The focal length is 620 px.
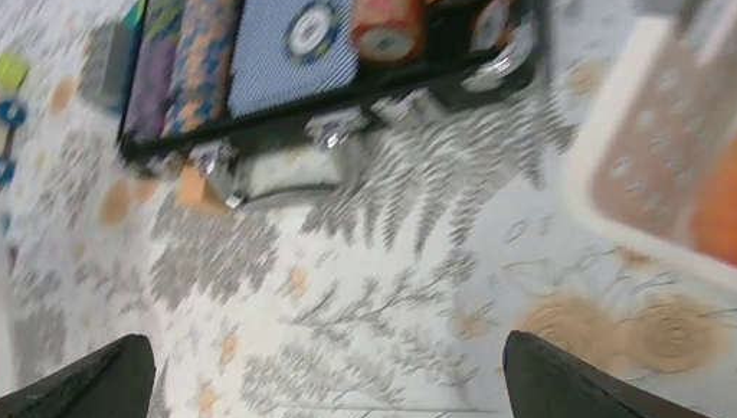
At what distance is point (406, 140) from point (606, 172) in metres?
0.158

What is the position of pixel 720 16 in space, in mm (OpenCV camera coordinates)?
(109, -59, 206)

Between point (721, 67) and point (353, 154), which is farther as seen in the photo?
point (353, 154)

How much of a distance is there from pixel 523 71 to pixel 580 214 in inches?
4.45

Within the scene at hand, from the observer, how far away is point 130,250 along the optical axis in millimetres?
454

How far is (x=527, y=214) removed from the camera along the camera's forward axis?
28.5 centimetres

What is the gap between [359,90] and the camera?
1.027 ft

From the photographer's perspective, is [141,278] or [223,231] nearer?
[223,231]

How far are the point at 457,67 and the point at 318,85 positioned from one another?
0.300 feet

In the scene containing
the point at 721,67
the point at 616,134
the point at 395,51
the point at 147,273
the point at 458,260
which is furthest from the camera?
the point at 147,273

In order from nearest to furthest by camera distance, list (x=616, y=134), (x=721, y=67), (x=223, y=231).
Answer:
(x=616, y=134), (x=721, y=67), (x=223, y=231)

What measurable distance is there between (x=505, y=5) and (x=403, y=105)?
0.062m

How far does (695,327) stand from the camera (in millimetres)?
233

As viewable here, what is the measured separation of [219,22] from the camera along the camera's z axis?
0.408 meters

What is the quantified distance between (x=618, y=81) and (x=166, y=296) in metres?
0.322

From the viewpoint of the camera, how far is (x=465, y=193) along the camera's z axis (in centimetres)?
30.7

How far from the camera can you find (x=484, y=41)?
0.993 ft

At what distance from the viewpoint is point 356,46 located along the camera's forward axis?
33.1cm

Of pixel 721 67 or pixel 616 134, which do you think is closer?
pixel 616 134

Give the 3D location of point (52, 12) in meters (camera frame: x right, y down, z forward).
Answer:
(-0.339, -0.210, 0.666)

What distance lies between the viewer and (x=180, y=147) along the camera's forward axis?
1.264 ft

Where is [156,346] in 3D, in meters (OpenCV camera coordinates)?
(-0.143, 0.092, 0.404)

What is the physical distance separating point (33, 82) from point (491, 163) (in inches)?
21.31
